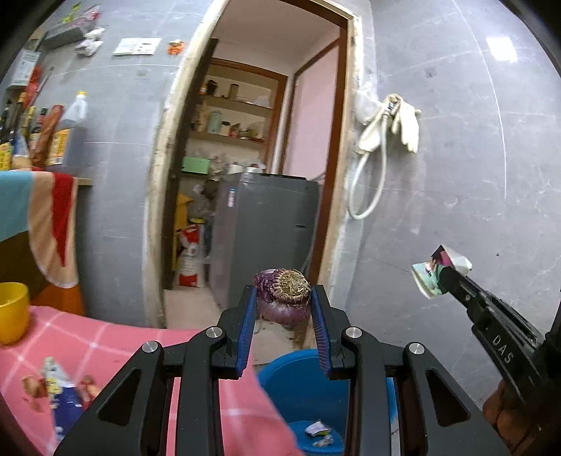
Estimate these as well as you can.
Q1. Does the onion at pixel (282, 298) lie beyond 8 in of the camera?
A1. Nope.

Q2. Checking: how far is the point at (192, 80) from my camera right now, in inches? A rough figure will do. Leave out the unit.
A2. 24

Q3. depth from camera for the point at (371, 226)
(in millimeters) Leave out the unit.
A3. 869

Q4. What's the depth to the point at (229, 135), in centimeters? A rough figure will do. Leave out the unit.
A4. 181

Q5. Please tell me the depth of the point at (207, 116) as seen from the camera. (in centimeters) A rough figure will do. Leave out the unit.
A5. 171

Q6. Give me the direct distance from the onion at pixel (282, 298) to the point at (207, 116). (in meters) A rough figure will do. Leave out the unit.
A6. 2.08

